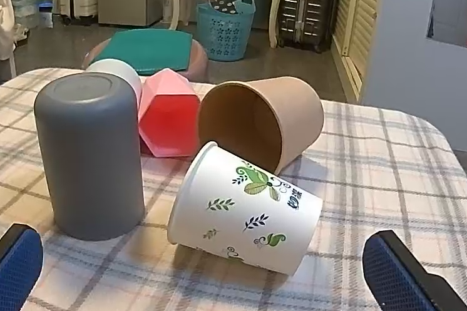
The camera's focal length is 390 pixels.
If the image were rotated 180 degrees in its own plane, which side of the grey cup @ (x=84, y=113) would the brown paper cup @ (x=237, y=113) be on, left or right? -> left
Does a tool sliding straight from the brown paper cup @ (x=237, y=113) to the grey cup @ (x=84, y=113) move toward the image's right edge? -> no
In top-left-origin pixel coordinates, is the y of the grey cup @ (x=84, y=113) minus the y of the white cup @ (x=234, y=209) negative or positive? -> negative
Ranking the objects by how close they appear to the image's bottom edge, closest first, does the white cup @ (x=234, y=209) rank above the brown paper cup @ (x=237, y=113)? -> yes
If the two objects were slid sideways until they lined up along the camera's line of sight, which would block the other from view, the white cup @ (x=234, y=209) or the brown paper cup @ (x=237, y=113)? -> the white cup
